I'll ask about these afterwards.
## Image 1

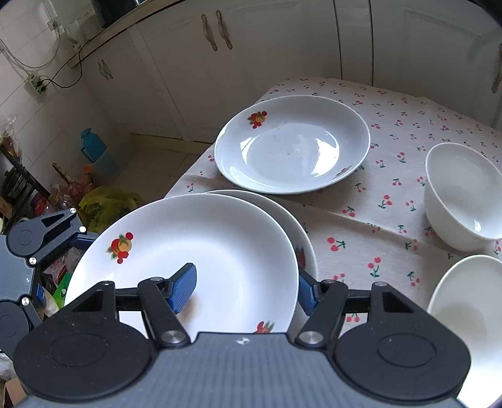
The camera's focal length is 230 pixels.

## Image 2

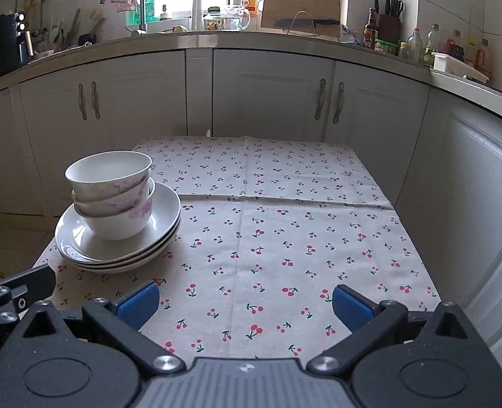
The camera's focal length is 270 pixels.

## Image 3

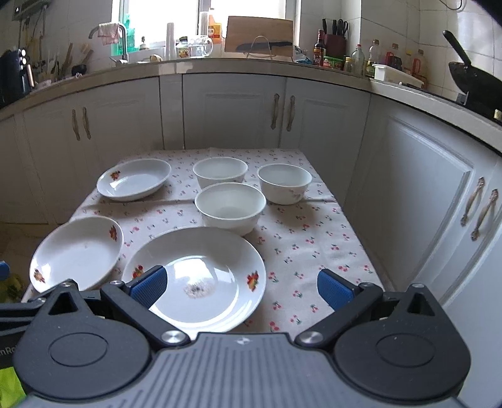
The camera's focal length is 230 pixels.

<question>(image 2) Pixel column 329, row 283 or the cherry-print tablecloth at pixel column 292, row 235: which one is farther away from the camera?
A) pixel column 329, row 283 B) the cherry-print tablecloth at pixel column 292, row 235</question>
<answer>B)</answer>
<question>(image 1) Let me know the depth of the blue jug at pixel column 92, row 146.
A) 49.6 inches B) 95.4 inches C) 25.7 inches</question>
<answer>A)</answer>
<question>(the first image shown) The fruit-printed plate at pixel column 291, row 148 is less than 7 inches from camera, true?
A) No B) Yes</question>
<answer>A)</answer>
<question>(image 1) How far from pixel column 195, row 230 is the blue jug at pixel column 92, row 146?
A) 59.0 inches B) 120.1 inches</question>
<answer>A)</answer>
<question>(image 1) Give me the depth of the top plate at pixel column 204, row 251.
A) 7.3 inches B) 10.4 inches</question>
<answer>A)</answer>
